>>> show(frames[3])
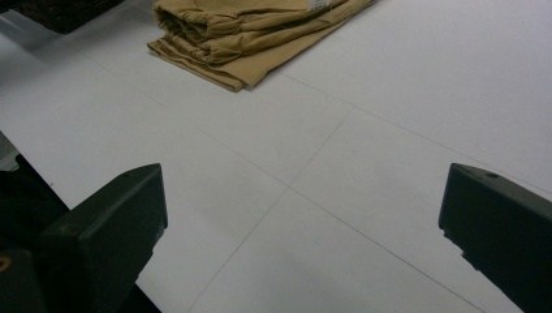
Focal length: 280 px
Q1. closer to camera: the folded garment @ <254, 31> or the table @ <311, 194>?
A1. the table

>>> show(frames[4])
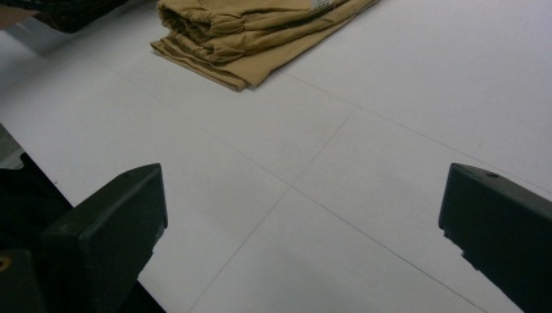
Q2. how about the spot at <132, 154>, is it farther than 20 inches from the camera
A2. No.

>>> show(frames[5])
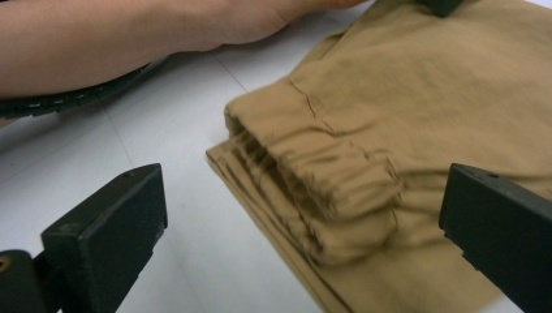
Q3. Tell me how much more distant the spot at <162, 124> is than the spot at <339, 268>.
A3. That's about 2.7 inches.

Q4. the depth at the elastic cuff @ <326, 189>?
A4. It's 4.5 inches away.

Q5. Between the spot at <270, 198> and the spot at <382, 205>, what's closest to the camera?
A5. The nearer one is the spot at <382, 205>.

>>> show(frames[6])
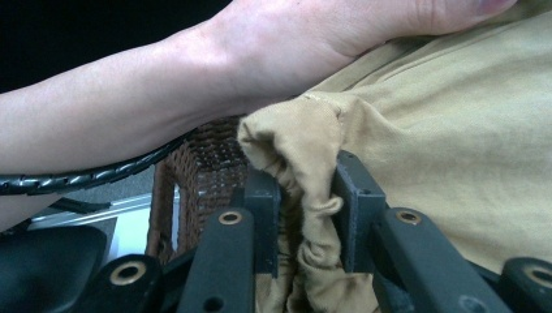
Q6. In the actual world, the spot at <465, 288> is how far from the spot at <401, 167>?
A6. It comes to 2.8 inches.

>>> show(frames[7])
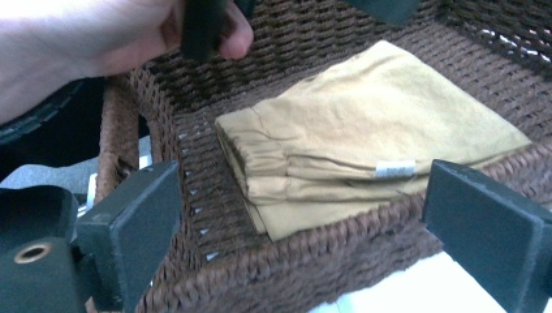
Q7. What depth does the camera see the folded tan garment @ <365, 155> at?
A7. Roughly 9.4 inches from the viewpoint.

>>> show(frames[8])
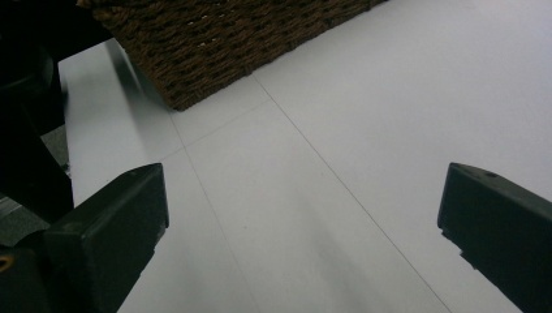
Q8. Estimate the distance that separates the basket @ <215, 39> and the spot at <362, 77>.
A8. Somewhere around 5.4 inches.

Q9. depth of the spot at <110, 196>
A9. That's 2.7 inches.

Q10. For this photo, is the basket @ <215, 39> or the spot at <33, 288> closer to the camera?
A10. Closer: the spot at <33, 288>

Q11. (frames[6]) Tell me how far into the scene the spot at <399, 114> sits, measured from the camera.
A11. 4.7 inches, roughly.

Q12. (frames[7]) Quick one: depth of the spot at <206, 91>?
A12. Roughly 13.4 inches.

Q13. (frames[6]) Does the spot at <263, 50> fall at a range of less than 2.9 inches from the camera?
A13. No.

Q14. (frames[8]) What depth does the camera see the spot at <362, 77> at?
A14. Approximately 10.3 inches.

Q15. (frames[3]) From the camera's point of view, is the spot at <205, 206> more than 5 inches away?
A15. Yes.

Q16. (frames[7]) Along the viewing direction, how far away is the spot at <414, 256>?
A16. 7.2 inches from the camera.

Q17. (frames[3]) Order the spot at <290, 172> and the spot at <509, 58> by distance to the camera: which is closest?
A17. Closer: the spot at <290, 172>

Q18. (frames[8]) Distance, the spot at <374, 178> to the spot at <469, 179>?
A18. ~5.0 inches

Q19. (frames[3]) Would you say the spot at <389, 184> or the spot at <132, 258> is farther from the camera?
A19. The spot at <389, 184> is farther.

